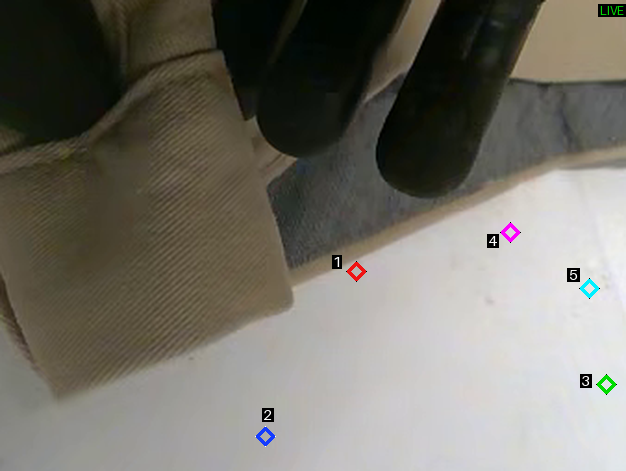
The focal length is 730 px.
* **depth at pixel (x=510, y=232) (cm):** 20.8
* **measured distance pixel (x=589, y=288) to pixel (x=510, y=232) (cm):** 3.3
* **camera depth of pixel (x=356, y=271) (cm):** 18.1
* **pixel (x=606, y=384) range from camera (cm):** 22.1
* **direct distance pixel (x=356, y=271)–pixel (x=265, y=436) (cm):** 4.4
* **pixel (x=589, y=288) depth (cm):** 22.2
